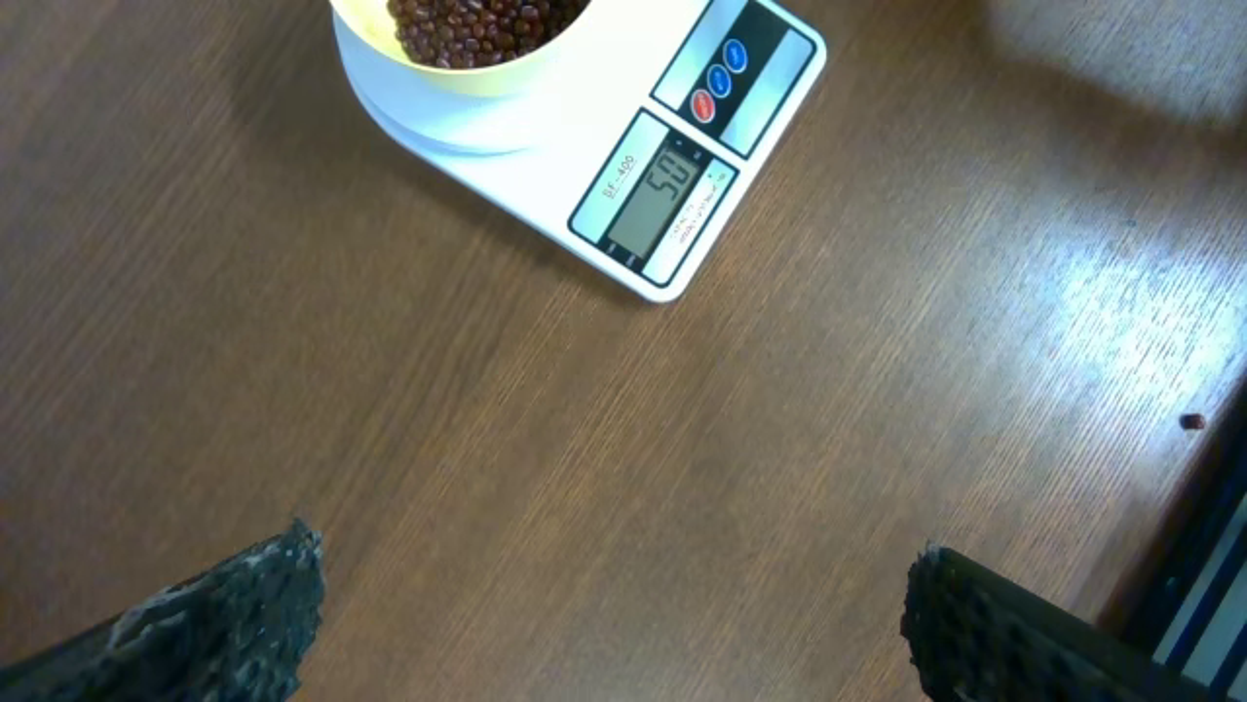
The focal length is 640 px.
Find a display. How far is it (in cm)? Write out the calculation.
Pixel: (669, 178)
Opposite edges: (624, 249), (683, 156)
Apparent size = sqrt((683 - 624)**2 + (249 - 156)**2) = 110 px
Physical size ~ 5.2 cm
Distance = focal length * physical size / apparent size = 640 * 5.2 / 110 = 30.3 cm
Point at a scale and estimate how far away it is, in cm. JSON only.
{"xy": [616, 156], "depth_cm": 29.4}
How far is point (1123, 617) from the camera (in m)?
0.292
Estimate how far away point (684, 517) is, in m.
0.302
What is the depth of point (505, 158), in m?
0.293
